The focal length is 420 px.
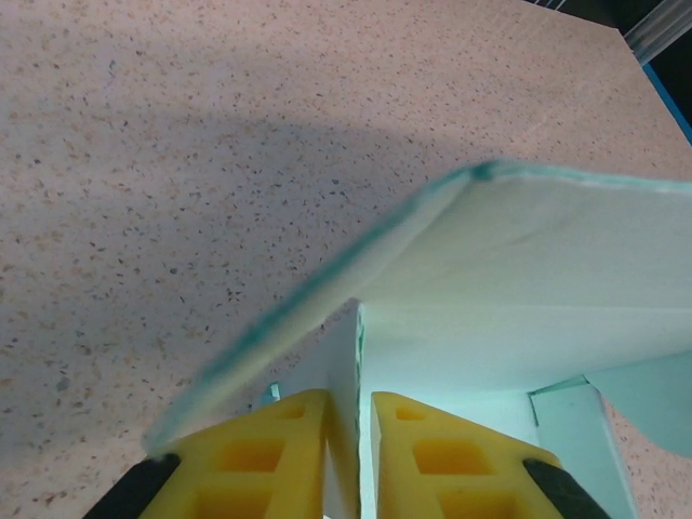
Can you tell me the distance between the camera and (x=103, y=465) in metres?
0.157

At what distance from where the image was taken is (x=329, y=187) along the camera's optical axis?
25.5cm

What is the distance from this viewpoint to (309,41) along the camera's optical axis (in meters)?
0.304

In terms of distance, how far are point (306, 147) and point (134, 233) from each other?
0.114 m

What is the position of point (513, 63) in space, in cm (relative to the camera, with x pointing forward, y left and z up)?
(41.4, -16.6, 19.4)

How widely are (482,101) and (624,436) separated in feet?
0.903

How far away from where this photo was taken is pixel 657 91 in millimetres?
563

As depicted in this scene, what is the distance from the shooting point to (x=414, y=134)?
0.308m

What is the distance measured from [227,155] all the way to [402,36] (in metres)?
0.210

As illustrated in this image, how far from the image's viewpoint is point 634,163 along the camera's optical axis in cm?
43.0

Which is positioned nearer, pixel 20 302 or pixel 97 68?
pixel 20 302

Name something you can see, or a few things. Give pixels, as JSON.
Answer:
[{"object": "paper box", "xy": [541, 260]}]

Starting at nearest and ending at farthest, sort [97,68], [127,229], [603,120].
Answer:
[127,229] → [97,68] → [603,120]

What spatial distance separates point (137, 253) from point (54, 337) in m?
0.048

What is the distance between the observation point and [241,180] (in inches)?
9.17

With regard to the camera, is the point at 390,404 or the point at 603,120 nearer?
the point at 390,404

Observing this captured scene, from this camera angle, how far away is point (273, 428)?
0.238 ft

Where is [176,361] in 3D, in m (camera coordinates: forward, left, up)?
(0.182, 0.073, -0.045)
